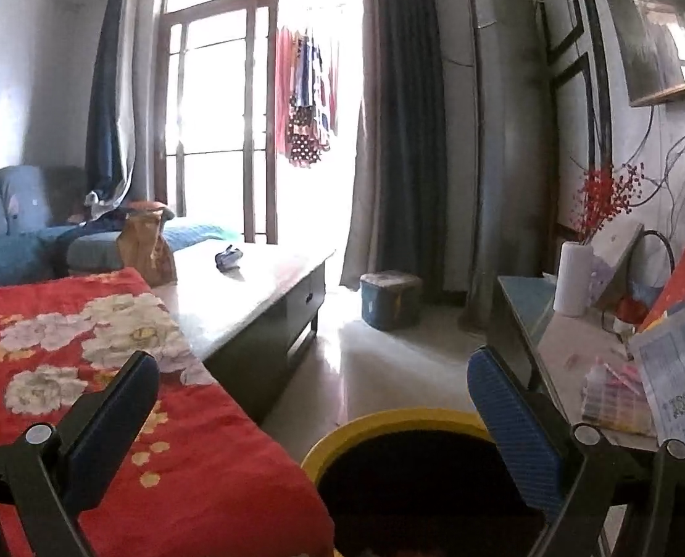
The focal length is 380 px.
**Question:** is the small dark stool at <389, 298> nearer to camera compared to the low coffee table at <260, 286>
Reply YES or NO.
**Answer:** NO

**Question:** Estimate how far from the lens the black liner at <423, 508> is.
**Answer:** roughly 0.42 metres

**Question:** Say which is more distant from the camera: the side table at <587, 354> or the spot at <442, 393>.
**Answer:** the spot at <442, 393>

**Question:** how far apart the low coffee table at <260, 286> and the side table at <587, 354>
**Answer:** roughly 0.97 metres

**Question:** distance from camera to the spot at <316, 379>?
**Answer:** roughly 1.46 metres

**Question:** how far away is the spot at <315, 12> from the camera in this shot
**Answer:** roughly 2.45 metres

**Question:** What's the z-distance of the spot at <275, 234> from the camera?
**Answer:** roughly 2.67 metres

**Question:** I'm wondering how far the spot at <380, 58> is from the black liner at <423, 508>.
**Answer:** roughly 2.08 metres

